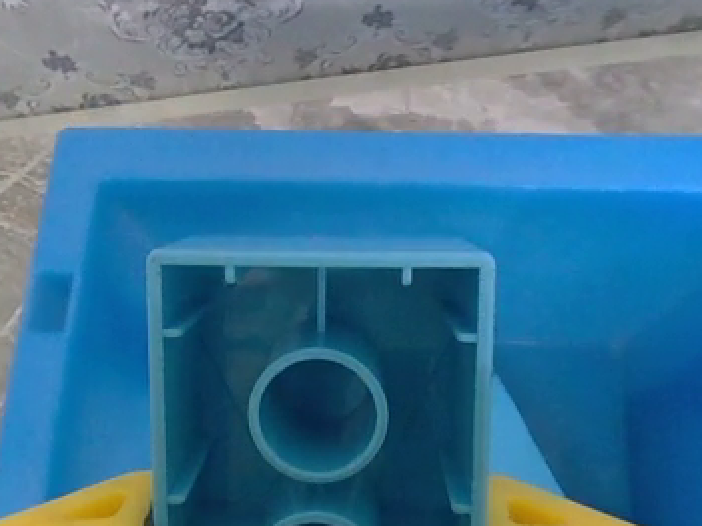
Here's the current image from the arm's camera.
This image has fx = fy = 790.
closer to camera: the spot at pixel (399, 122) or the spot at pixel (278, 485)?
the spot at pixel (278, 485)
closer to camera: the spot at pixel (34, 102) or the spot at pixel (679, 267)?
the spot at pixel (679, 267)
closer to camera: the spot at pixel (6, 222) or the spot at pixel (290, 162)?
the spot at pixel (290, 162)
